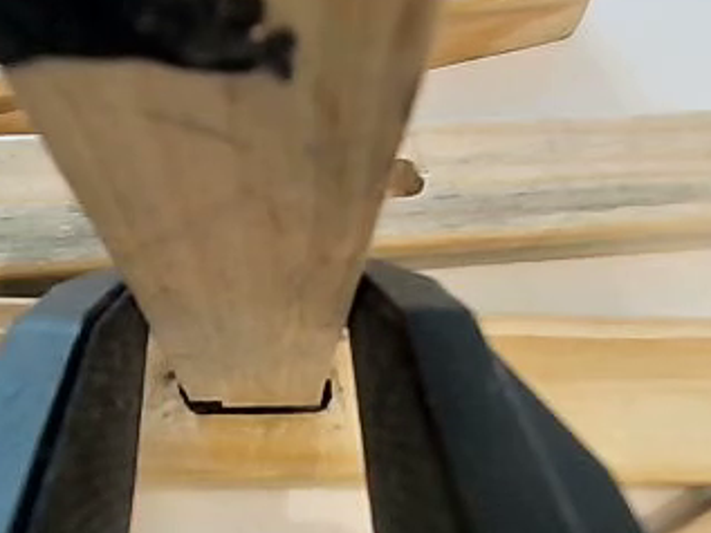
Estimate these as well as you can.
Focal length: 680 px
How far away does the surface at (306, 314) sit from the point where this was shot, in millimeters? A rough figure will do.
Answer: Approximately 79 mm.
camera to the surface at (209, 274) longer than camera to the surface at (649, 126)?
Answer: No.
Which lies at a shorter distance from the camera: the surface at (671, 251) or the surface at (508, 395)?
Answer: The surface at (508, 395).
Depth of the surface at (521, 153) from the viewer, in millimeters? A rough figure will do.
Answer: Approximately 165 mm.
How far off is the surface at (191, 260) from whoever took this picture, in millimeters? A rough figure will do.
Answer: Approximately 64 mm.
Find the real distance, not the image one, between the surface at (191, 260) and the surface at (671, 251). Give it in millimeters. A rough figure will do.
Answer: Approximately 147 mm.
